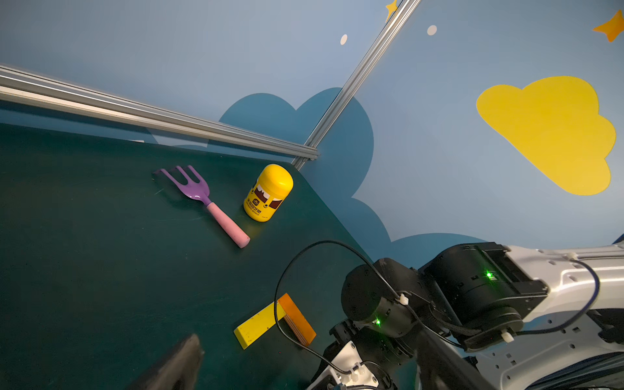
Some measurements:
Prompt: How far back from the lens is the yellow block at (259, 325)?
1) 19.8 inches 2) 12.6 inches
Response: 2) 12.6 inches

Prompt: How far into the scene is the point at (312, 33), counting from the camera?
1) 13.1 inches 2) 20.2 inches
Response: 2) 20.2 inches

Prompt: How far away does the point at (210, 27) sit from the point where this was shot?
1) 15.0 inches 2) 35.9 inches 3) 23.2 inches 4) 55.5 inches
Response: 1) 15.0 inches

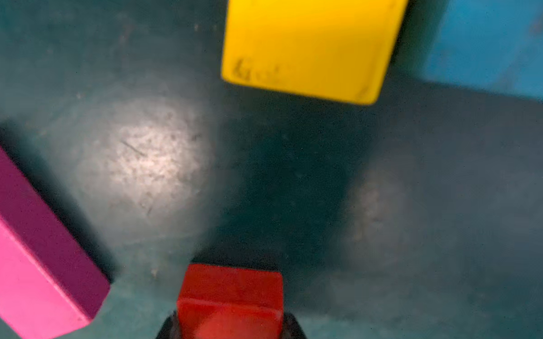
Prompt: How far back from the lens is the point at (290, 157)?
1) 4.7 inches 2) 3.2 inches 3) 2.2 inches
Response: 2) 3.2 inches

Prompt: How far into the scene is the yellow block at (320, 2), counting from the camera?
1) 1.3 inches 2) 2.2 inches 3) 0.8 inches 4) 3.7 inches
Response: 2) 2.2 inches

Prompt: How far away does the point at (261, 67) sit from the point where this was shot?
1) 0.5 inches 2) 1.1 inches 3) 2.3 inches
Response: 3) 2.3 inches

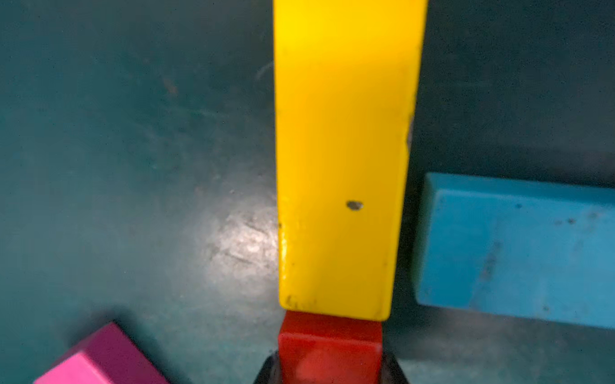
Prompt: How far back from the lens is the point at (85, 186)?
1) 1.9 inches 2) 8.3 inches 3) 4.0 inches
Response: 3) 4.0 inches

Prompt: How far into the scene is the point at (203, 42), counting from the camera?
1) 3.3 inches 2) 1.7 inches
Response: 1) 3.3 inches

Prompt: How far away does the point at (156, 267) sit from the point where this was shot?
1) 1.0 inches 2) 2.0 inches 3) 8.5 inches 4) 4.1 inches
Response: 4) 4.1 inches

